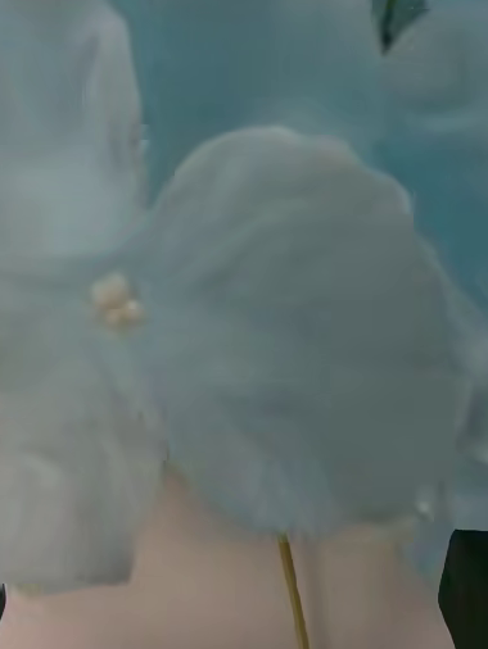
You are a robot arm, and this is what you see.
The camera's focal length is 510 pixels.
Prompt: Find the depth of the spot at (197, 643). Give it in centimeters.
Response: 15.3 cm

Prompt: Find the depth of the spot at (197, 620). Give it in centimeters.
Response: 15.3 cm

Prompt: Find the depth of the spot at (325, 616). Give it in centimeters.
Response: 15.8 cm

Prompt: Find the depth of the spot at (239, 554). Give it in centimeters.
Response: 15.4 cm

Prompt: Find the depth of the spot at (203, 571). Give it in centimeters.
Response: 15.2 cm

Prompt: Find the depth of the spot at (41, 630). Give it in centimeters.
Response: 14.7 cm

